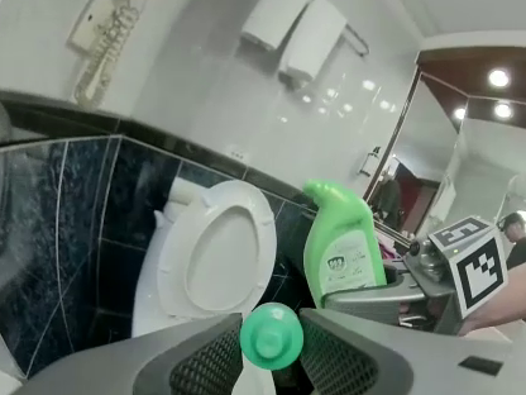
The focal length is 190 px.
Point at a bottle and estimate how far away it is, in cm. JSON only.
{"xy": [342, 248], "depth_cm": 18.0}
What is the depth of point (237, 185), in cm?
54.3
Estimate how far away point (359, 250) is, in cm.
17.7
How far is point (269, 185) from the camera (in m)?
0.81
